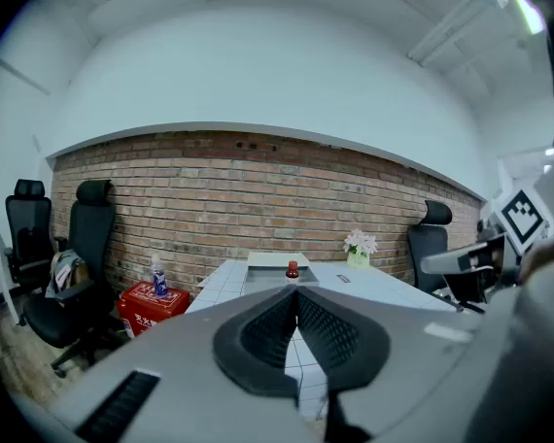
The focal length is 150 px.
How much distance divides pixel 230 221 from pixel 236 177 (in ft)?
0.767

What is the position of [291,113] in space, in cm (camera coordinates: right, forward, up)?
(6.1, 60.8, 52.7)

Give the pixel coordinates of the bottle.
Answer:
(292, 271)

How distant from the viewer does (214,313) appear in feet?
0.245

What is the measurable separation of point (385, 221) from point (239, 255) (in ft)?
3.078

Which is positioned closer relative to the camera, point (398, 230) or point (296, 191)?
point (296, 191)

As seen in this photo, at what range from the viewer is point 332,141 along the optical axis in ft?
2.254

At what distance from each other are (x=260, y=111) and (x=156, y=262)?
908 mm

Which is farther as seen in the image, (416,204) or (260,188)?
(416,204)

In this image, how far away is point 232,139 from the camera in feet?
2.416

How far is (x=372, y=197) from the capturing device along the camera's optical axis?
814mm

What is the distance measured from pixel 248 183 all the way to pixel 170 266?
26.13 inches

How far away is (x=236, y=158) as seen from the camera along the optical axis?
74.6 centimetres

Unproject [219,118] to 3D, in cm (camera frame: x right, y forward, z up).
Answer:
(-28.5, 59.1, 48.9)

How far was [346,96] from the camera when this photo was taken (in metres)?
0.605

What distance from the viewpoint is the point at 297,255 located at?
2.139 ft

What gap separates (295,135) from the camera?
689 mm

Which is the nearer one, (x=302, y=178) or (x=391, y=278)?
(x=391, y=278)
